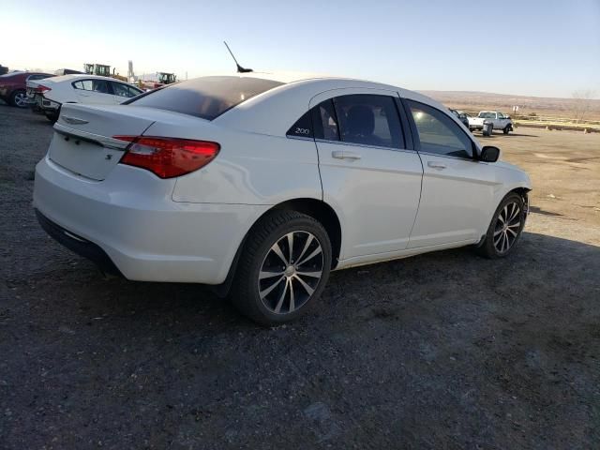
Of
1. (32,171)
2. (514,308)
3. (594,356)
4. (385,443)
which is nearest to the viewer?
(385,443)

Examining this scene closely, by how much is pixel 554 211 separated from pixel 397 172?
5.76m

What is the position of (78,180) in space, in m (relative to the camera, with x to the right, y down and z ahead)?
(-1.29, -0.26, 2.87)

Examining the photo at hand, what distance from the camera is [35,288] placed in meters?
3.44

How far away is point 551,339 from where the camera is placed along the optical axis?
346 cm

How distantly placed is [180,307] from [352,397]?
4.56 ft

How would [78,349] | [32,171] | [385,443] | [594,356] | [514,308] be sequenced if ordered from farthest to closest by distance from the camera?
[32,171] > [514,308] > [594,356] > [78,349] > [385,443]

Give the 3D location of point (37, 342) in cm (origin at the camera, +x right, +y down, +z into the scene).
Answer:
(-148, 66, 278)

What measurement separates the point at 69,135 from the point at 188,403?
1.81 metres

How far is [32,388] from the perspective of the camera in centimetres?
238

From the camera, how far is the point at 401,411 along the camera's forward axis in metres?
2.52

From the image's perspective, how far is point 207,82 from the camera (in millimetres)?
3672

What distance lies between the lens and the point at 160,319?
3.20m

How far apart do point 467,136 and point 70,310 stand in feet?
11.6

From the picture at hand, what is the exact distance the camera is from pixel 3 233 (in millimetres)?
4434

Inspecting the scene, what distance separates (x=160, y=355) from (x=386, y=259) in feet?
6.30

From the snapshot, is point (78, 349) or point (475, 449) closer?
point (475, 449)

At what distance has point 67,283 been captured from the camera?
3.56 meters

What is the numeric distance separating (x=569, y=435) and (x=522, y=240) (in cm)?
389

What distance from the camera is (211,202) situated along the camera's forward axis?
8.86ft

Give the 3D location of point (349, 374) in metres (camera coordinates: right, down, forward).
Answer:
(0.28, 0.85, 2.79)

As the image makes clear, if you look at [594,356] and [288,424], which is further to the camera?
[594,356]

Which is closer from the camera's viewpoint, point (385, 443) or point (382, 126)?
point (385, 443)
